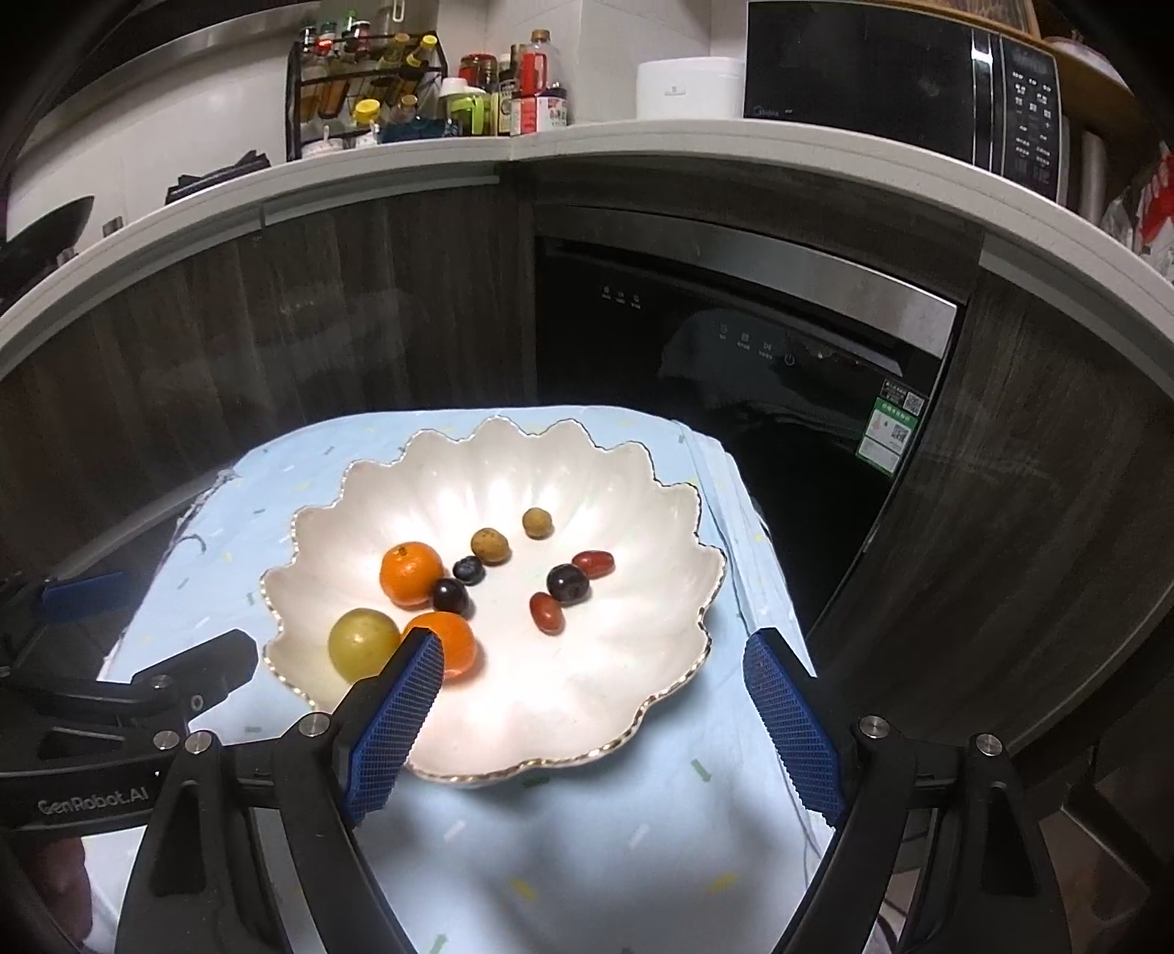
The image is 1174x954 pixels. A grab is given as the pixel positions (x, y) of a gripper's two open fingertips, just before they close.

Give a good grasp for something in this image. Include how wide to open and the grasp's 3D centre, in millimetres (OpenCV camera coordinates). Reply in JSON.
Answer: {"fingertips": [[530, 590], [585, 620]], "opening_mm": 45, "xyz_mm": [-24, 66, 297]}

